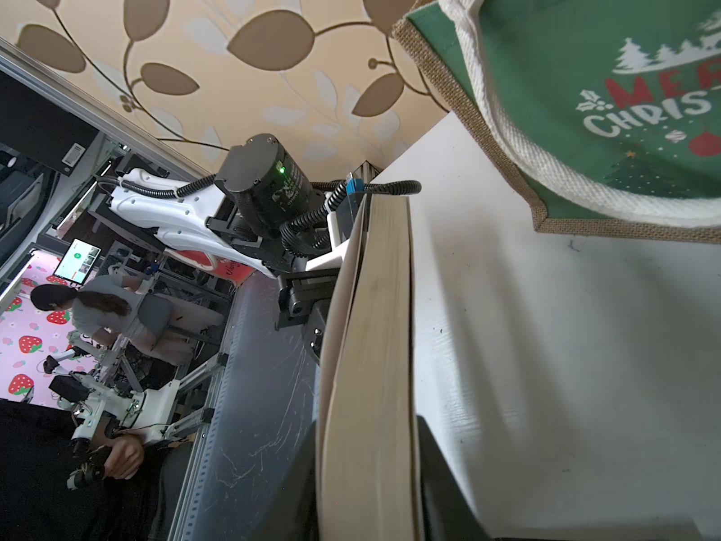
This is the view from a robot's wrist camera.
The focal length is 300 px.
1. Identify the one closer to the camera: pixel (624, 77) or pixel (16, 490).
Pixel (624, 77).
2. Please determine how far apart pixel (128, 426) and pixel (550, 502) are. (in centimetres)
105 centimeters.
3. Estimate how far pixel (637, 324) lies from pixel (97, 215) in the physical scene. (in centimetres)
59 centimeters.
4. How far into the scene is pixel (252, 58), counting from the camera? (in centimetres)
54 centimeters.
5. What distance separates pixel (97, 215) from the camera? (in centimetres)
40 centimeters.
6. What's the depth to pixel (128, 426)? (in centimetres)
86 centimeters.
